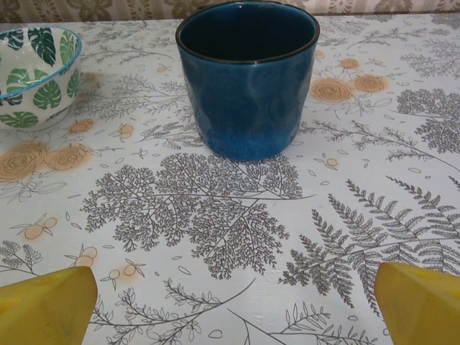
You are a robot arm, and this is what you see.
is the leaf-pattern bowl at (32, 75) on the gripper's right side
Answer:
No
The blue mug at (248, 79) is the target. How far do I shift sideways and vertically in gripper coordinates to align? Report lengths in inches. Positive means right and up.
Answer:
0.3, 2.1
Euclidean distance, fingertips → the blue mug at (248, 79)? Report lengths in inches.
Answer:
4.2
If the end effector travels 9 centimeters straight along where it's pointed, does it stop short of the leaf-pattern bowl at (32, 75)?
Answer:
Yes
